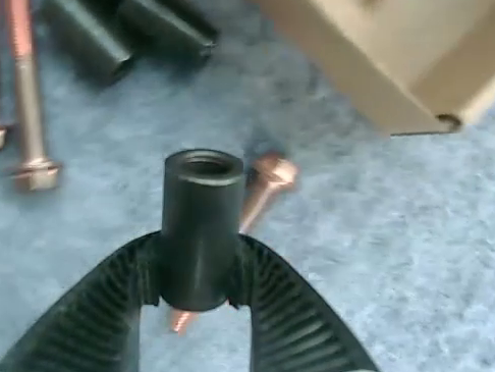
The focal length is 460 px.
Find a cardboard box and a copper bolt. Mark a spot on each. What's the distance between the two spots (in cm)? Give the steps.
Cardboard box: at (422, 56), depth ~ 17.9 cm
Copper bolt: at (38, 173), depth ~ 16.2 cm
Difference across the image ~ 14.9 cm
Depth difference = 17.9 - 16.2 = 1.7 cm
Total distance = sqrt(difference across the image**2 + depth difference**2) = sqrt(14.9**2 + 1.7**2) = 15.0 cm
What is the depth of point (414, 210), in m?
0.181
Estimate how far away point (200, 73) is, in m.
0.176
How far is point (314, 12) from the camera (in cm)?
13.7
